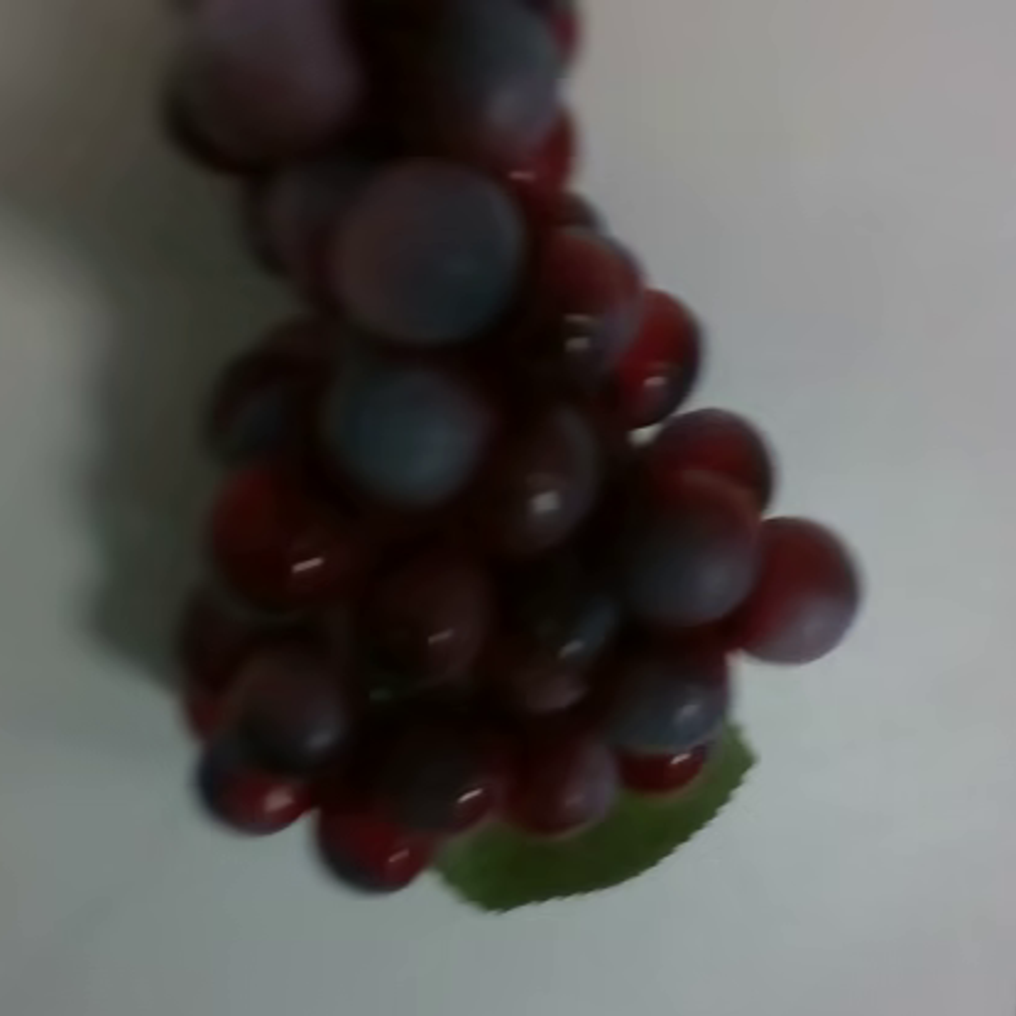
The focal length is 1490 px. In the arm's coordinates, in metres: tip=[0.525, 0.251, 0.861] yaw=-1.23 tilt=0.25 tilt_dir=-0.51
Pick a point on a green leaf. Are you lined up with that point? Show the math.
Green leaf: at (603, 845)
Spot straight below the gripper: (281, 654)
Gap right in the image ≈ 0.054 m
Gap up in the image ≈ -0.043 m
Image right, in the arm's axes = (cos(yaw), sin(yaw)) = (cos(-1.23), sin(-1.23)) = (0.334, -0.942)
Image up, in the arm's axes = (-sin(yaw), cos(yaw)) = (0.942, 0.334)
Move = gap right × image right + gap up × image up = 0.054 × (0.334, -0.942) + (-0.043) × (0.942, 0.334) = (-0.022, -0.065) m
Target = tip + move = (0.525, 0.251) + (-0.022, -0.065) = (0.503, 0.186) m
Length of the move = √((-0.022)² + (-0.065)²) = 0.069 m
Lined up (within 0.02 m)? 0.069 ≥ 0.02, so no
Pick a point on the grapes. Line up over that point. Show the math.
Grapes: at (468, 490)
Spot straight below the gripper: (281, 654)
Gap right in the image ≈ 0.020 m
Gap up in the image ≈ 0.025 m
Image right, in the arm's axes = (cos(yaw), sin(yaw)) = (cos(-1.23), sin(-1.23)) = (0.334, -0.942)
Image up, in the arm's axes = (-sin(yaw), cos(yaw)) = (0.942, 0.334)
Move = gap right × image right + gap up × image up = 0.020 × (0.334, -0.942) + 0.025 × (0.942, 0.334) = (0.030, -0.010) m
Target = tip + move = (0.525, 0.251) + (0.030, -0.010) = (0.555, 0.241) m
Length of the move = √(0.030² + (-0.010)²) = 0.032 m
Lined up before moving (within 0.02 m)? 0.032 ≥ 0.02, so no
